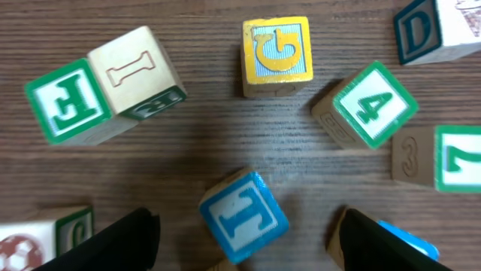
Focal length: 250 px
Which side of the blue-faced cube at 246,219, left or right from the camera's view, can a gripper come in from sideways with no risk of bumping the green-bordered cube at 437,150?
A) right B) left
B
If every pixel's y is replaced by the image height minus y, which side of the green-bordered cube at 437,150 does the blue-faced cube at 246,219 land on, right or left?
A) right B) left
B
